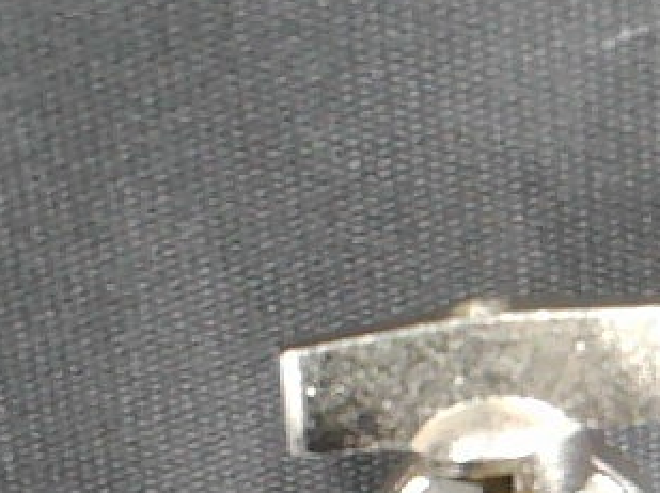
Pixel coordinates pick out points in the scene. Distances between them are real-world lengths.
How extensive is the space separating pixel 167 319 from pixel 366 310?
0.097 ft

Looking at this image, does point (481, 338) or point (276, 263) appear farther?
point (276, 263)

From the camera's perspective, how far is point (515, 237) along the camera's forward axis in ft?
0.490

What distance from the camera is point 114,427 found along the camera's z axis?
16.3 cm

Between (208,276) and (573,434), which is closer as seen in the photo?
(573,434)

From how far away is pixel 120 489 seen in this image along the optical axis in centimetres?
16.5

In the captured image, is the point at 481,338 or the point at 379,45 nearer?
the point at 481,338

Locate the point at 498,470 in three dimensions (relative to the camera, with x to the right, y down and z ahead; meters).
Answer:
(0.018, 0.024, 0.108)

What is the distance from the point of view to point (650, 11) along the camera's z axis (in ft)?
0.464

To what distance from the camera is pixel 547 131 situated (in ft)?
0.480

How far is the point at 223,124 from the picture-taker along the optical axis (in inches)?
6.02

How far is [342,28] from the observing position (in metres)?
0.148

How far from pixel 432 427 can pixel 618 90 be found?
0.192ft

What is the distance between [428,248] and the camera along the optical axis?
0.496ft

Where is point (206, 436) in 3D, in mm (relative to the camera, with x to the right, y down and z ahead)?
(-19, 29, 161)

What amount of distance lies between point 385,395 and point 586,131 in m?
0.051

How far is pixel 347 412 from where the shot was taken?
122 millimetres

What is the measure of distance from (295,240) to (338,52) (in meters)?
0.027

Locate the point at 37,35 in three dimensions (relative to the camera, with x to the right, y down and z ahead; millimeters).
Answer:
(-40, -29, 154)
